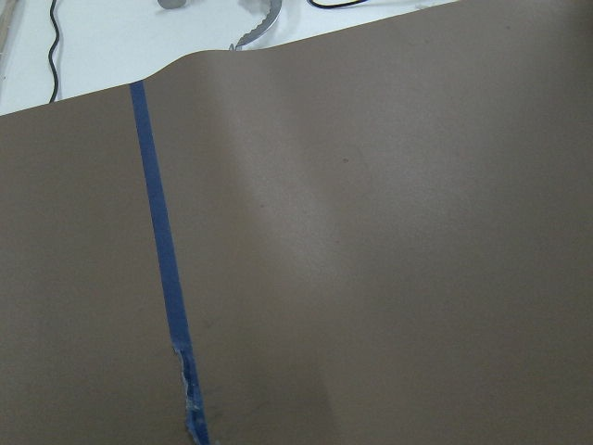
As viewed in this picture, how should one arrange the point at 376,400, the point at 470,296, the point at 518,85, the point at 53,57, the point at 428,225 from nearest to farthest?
the point at 376,400 → the point at 470,296 → the point at 428,225 → the point at 518,85 → the point at 53,57

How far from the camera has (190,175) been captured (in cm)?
27.7

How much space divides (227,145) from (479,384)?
0.203 metres

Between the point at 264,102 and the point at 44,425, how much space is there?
23.0cm

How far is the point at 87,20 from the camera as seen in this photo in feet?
1.687

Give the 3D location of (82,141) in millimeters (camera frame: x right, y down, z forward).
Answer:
(-146, -57, 295)

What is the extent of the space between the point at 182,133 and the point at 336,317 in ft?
0.531

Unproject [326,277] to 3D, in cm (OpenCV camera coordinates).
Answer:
(1.7, 2.9, 24.1)

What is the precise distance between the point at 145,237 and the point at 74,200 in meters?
0.057

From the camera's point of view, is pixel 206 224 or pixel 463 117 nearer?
pixel 206 224

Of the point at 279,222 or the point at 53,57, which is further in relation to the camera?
the point at 53,57

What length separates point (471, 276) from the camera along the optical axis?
23.7 centimetres

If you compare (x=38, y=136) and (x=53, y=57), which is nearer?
(x=38, y=136)

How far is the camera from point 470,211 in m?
0.256

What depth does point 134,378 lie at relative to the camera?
0.726 ft

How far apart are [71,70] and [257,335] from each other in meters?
0.408

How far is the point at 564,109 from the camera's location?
28.7cm

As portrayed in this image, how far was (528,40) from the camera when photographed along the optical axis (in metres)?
0.318

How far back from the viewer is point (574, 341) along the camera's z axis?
21.8 centimetres

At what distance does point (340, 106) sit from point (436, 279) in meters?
0.136

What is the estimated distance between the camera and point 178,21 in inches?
19.89

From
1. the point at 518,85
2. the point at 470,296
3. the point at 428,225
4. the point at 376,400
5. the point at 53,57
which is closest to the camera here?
the point at 376,400

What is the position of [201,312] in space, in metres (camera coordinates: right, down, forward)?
(-0.052, 0.048, 0.235)
